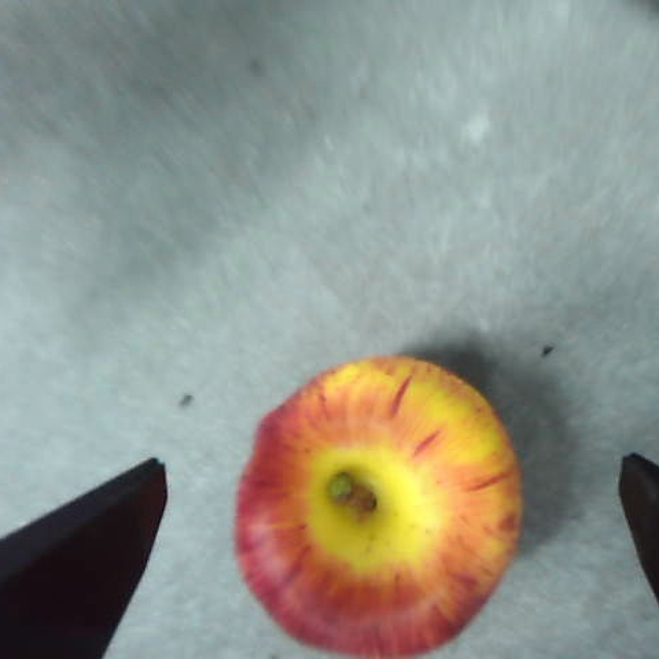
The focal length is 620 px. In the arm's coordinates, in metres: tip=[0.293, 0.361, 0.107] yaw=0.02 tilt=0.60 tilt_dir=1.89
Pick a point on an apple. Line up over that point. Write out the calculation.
Apple: at (379, 507)
Spot straight below the gripper: (408, 474)
Error right in the image ≈ -0.007 m
Error up in the image ≈ -0.007 m
Image right, in the arm's axes = (cos(yaw), sin(yaw)) = (cos(0.02), sin(0.02)) = (1.000, 0.020)
Image up, in the arm's axes = (-sin(yaw), cos(yaw)) = (-0.020, 1.000)
Move = error right × image right + error up × image up = -0.007 × (1.000, 0.020) + (-0.007) × (-0.020, 1.000) = (-0.007, -0.007) m
Goal = tip + move = (0.293, 0.361) + (-0.007, -0.007) = (0.286, 0.354) m
Length of the move = √((-0.007)² + (-0.007)²) = 0.010 m
Lined up before the move (within 0.02 m)? 0.010 < 0.02, so yes
